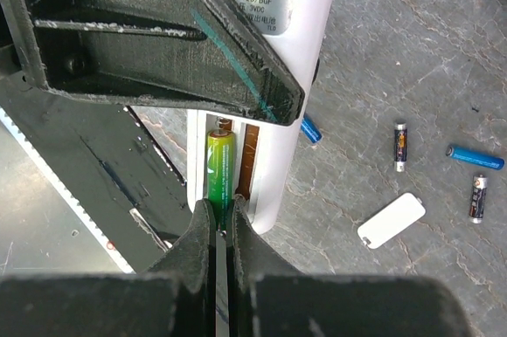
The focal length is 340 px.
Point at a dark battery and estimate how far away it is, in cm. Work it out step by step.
Pixel: (479, 181)
Edge pixels: (475, 223), (481, 174)
Apparent size = √((481 - 475)² + (223 - 174)²) = 49 px
Actual size ≈ 4.4 cm
Distance from the camera = focal length · actual size / apparent size = 340 · 4.4 / 49 = 30.5 cm
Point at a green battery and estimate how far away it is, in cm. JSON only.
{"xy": [219, 138], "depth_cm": 12.9}
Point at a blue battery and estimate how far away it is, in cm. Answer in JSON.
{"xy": [458, 153], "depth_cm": 28.2}
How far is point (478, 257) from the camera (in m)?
0.313
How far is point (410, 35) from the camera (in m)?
0.272
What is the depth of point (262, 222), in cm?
14.8
